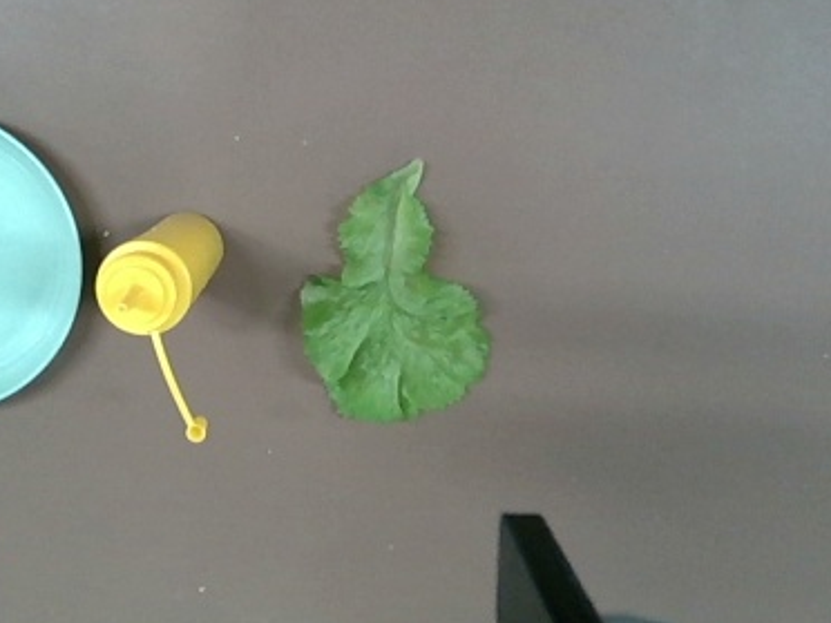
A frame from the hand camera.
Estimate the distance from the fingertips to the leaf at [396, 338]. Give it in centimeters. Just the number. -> 40
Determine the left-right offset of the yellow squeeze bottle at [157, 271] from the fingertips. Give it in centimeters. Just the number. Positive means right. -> -6
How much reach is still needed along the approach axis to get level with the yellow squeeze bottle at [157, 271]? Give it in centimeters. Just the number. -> 25
